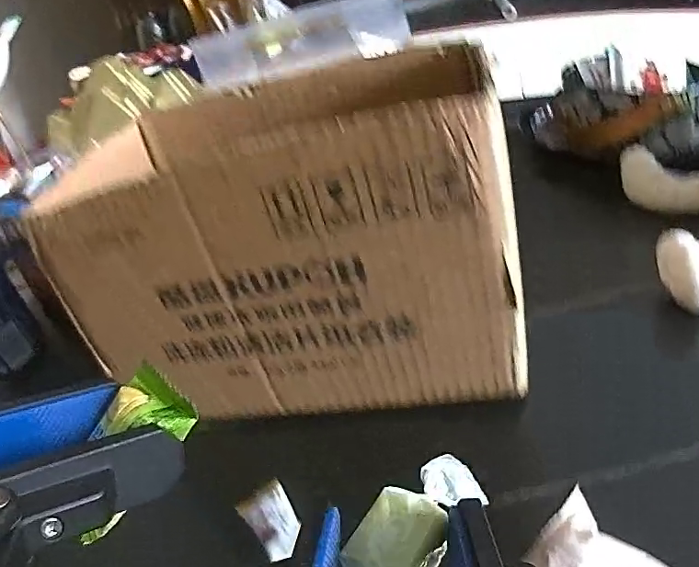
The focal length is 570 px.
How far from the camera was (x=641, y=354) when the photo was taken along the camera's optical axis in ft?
0.902

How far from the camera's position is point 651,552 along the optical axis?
186 mm

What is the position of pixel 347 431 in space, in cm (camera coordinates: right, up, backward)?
(-0.2, -7.7, -28.8)

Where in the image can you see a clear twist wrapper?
(395, 544)

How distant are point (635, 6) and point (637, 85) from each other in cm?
104.7

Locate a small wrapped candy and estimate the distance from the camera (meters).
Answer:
[269,516], 0.245 meters

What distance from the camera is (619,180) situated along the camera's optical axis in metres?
0.429

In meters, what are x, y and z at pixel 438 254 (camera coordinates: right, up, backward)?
(0.036, 0.012, -0.227)

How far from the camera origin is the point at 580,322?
12.09 inches

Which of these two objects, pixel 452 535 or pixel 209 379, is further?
pixel 209 379

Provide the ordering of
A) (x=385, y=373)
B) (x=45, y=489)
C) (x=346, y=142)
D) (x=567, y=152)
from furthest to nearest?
(x=567, y=152) → (x=385, y=373) → (x=346, y=142) → (x=45, y=489)

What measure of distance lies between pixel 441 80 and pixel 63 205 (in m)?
0.220

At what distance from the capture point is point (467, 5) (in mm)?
1428

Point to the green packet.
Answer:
(150, 406)

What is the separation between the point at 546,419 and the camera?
25.9 cm

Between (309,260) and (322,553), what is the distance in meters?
0.157

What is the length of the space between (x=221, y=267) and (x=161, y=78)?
1.210 ft

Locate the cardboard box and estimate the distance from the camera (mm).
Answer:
[329, 273], 242 mm

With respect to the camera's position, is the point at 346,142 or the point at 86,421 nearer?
the point at 86,421

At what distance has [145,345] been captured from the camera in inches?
11.26

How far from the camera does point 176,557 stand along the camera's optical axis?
24.8cm
